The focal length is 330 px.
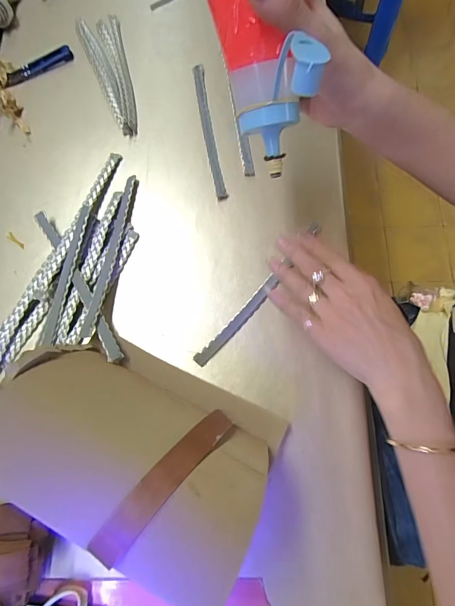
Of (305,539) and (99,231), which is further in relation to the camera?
(99,231)

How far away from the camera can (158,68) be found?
1.412ft

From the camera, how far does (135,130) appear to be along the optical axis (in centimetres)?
40.0

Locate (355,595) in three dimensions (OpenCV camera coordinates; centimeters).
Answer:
(10.6, 24.2, 27.4)

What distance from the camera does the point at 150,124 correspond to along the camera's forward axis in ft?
1.357

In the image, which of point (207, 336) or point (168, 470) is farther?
point (207, 336)

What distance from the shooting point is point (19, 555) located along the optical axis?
254mm

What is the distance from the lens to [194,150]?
0.418 meters

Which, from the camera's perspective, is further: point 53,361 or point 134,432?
point 53,361

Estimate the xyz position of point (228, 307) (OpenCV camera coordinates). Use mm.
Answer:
(1, 5, 343)

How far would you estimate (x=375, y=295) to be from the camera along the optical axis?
0.271m

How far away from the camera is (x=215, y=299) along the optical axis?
1.131 feet

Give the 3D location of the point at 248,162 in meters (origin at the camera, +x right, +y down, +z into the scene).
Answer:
(0.024, -0.159, 0.377)

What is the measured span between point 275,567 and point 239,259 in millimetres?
282

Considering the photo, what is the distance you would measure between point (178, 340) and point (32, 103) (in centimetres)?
36.3

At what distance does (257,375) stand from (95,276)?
0.199 meters

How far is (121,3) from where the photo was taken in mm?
459

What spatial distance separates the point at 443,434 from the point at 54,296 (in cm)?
36.6

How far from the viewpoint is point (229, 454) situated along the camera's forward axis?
24.3 centimetres

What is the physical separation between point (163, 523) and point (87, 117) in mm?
447

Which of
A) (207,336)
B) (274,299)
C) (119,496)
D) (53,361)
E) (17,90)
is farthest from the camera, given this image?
(17,90)

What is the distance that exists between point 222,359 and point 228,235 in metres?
0.134

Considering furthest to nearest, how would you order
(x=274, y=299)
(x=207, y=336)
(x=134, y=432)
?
(x=207, y=336)
(x=274, y=299)
(x=134, y=432)
